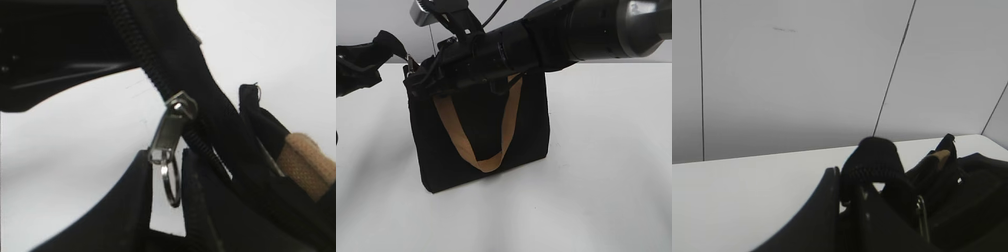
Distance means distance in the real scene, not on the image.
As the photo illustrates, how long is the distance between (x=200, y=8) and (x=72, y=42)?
397mm

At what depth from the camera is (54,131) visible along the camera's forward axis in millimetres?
408

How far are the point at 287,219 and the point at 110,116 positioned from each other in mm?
319

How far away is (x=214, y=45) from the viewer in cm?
41.5

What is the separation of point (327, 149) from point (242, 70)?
0.480ft

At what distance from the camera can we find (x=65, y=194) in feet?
1.138

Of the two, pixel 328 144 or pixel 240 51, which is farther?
pixel 240 51

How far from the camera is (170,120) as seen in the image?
0.104 meters

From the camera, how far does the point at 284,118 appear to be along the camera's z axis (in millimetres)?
322

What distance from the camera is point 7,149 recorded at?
412 millimetres

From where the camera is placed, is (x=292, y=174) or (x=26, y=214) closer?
(x=292, y=174)

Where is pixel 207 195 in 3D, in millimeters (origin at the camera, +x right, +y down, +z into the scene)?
(12, 21, 83)

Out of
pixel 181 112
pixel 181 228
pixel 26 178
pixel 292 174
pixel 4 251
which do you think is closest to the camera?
pixel 181 112

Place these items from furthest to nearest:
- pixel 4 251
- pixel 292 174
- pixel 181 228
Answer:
pixel 4 251 → pixel 181 228 → pixel 292 174

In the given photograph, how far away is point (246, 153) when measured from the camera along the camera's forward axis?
11.8cm

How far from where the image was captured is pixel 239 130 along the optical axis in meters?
0.118

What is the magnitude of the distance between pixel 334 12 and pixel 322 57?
0.089 meters

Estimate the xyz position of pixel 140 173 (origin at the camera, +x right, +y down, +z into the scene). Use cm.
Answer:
(-0.9, 1.6, 9.6)

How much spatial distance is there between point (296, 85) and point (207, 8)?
0.710ft

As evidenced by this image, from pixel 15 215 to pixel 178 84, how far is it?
335 millimetres

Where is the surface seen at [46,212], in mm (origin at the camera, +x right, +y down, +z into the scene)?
(-145, 104, 340)

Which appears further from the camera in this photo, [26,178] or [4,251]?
[26,178]

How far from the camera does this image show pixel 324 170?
112 millimetres
